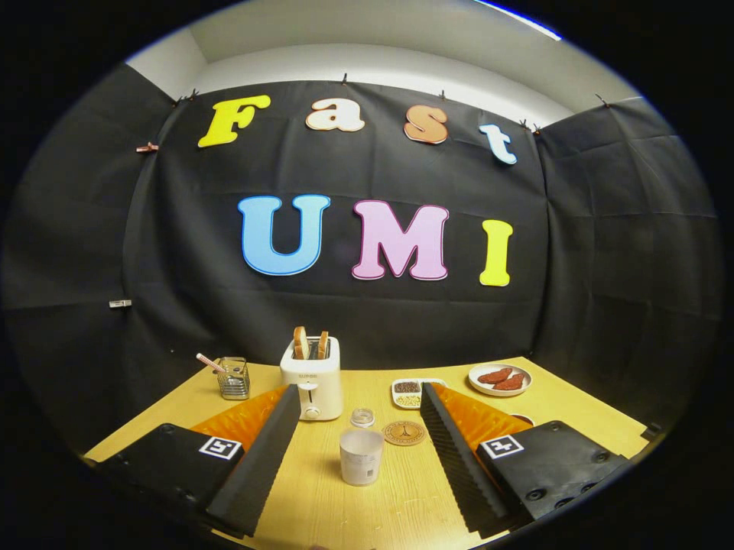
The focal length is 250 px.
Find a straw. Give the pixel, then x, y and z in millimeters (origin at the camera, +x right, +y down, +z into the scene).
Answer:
(211,363), at (-347, 223, 446)

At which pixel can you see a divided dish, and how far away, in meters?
(414,392), 0.576 meters

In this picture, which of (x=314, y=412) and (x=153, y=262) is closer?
(x=314, y=412)

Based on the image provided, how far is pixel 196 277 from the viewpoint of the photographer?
719 mm

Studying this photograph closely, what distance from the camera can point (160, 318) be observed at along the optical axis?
0.682m

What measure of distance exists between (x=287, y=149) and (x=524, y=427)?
1.019 metres

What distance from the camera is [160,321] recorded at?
68.1 centimetres

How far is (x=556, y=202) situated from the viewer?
996 millimetres

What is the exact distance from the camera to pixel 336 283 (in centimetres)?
82.4

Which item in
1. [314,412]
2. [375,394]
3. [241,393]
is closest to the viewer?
[314,412]

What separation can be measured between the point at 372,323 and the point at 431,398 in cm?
73.7

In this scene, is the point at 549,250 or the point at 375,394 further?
the point at 549,250

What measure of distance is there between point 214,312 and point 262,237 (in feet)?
1.118

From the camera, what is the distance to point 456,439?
7.6 centimetres

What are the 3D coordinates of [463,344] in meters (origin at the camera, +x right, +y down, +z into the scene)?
(0.392, 0.317, 0.924)

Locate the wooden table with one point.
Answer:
(397, 504)

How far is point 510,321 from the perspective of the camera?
0.984m

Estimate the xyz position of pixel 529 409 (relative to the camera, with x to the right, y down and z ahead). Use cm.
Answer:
(41.6, 38.4, 44.5)

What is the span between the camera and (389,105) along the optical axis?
0.878 meters

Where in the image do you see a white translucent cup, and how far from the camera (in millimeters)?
(362,456), 235 millimeters

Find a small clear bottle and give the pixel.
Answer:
(362, 417)

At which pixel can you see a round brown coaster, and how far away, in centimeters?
(404, 433), 40.7 centimeters

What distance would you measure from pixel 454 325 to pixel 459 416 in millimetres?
880
